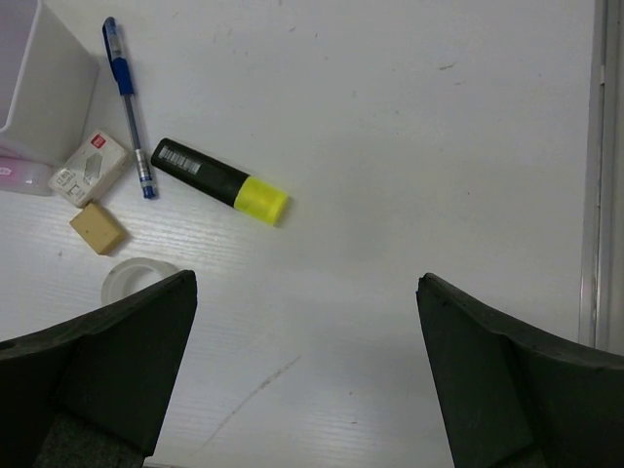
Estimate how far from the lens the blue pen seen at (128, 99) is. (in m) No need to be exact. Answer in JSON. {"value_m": 0.29}
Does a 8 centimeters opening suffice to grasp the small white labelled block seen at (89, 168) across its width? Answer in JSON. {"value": true}
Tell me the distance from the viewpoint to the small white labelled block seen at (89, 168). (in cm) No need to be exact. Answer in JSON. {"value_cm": 28}
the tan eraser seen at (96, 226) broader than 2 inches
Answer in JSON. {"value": false}
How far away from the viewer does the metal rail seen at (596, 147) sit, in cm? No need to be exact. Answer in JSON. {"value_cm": 31}
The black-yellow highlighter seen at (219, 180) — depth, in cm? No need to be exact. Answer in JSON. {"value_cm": 28}
